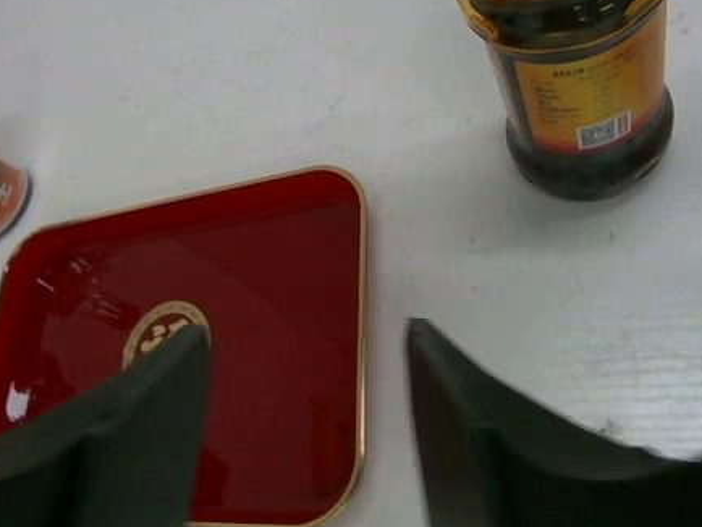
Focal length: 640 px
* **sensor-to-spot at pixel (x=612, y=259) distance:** 263 millimetres
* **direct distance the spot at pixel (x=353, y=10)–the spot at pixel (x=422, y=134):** 109 millimetres
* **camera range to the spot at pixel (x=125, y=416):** 88 millimetres
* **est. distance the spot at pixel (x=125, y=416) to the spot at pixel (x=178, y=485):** 29 millimetres
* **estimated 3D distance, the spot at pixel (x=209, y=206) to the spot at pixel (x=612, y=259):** 207 millimetres
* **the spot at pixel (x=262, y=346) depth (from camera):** 309 millimetres
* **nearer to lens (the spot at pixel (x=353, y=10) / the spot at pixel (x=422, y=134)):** The spot at pixel (x=422, y=134)
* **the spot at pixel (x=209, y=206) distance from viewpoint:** 350 millimetres
